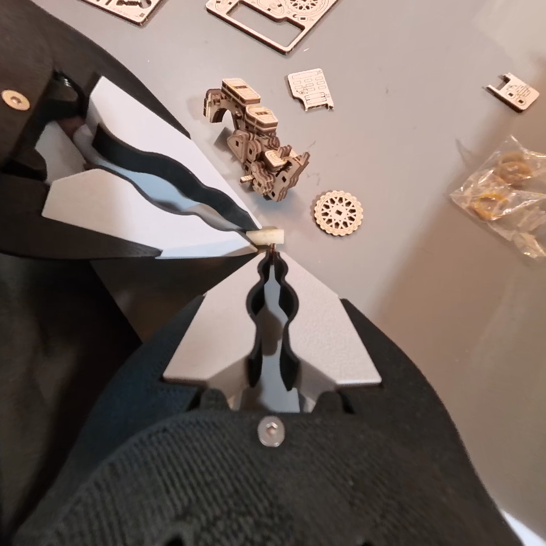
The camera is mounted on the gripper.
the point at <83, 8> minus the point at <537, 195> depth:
59 mm
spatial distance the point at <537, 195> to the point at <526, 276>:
52 mm
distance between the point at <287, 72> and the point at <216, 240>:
166 mm
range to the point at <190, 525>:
38 mm
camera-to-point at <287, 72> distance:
188 mm
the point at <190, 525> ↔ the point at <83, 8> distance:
361 mm
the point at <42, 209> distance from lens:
79 mm
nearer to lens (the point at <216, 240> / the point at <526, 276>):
The point at <216, 240>
